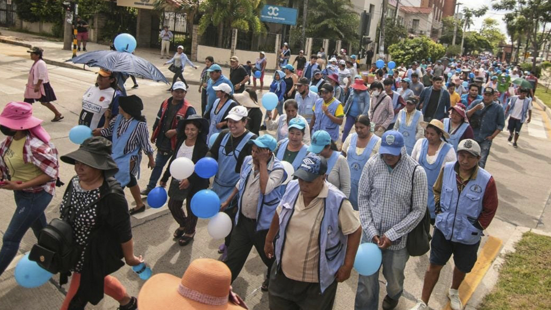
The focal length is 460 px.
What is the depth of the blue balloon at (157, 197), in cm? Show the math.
Endpoints: (157, 186), (157, 208)
Actual span ≈ 24.4 cm
Span in the image = 208 − 186 = 22 px
Depth = focal length × actual span / span in the image = 460 × 24.4 / 22 = 510.2 cm
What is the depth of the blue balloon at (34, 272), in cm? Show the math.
Endpoints: (19, 259), (46, 282)
Actual span ≈ 25.1 cm
Span in the image = √((46 − 19)² + (282 − 259)²) = 35 px
Depth = focal length × actual span / span in the image = 460 × 25.1 / 35 = 329.9 cm
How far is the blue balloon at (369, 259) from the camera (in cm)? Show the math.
Endpoints: (367, 242), (367, 276)
Actual span ≈ 26.9 cm
Span in the image = 276 − 242 = 34 px
Depth = focal length × actual span / span in the image = 460 × 26.9 / 34 = 363.9 cm
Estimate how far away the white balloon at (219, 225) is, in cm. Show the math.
Endpoints: (219, 211), (219, 239)
Actual span ≈ 26.3 cm
Span in the image = 239 − 211 = 28 px
Depth = focal length × actual span / span in the image = 460 × 26.3 / 28 = 432.1 cm
